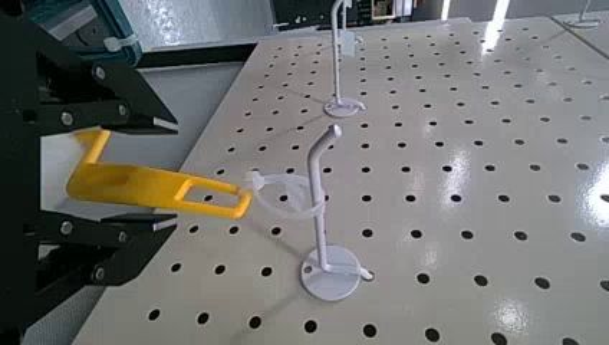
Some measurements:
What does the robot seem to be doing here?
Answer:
Hanging or removing a looped item on a hook
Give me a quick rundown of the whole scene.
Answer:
A dark two-jaw gripper comes in from the left next to a yellow plastic piece with a slot in it. A clear loop runs from that piece to a white bent rod on a round base, mounted on a pale perforated panel. More white rods stand further back, and there's a teal object at the upper left.
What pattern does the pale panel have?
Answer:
Regular grid of dark round holes
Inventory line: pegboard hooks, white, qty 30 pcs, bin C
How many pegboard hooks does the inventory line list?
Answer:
The inventory line lists 30 pcs.
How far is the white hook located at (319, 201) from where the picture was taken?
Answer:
From the lens, the white hook located at (319, 201) is about 4.9 inches away.
